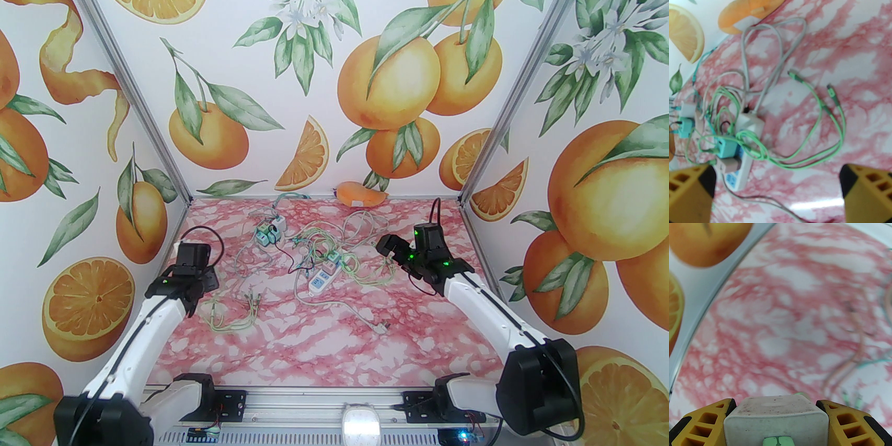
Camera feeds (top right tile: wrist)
- Could you tell me how far apart pixel x=694, y=46 and the power strip near x=742, y=179 really are?
- around 47.2 cm
- Could you tell me how far apart pixel x=755, y=20 and pixel x=732, y=33 really are?
- around 6.7 cm
- Could you tell me how far apart pixel x=835, y=140 and pixel x=848, y=172 really are?
- around 13.9 cm
- Could you tell me how far apart pixel x=795, y=20 and pixel x=866, y=27 really are?
- around 15.5 cm
- Roughly how much farther back than pixel x=848, y=172 is pixel x=835, y=140?
- around 13.3 cm
- Okay, pixel x=866, y=27 versus the power strip near x=742, y=179: which one's closer to the camera?
- pixel x=866, y=27
- Which is nearest the camera out of pixel x=795, y=20 and pixel x=732, y=33?
- pixel x=795, y=20
- Which one is more in the foreground, pixel x=755, y=20 or pixel x=694, y=46?
- pixel x=755, y=20
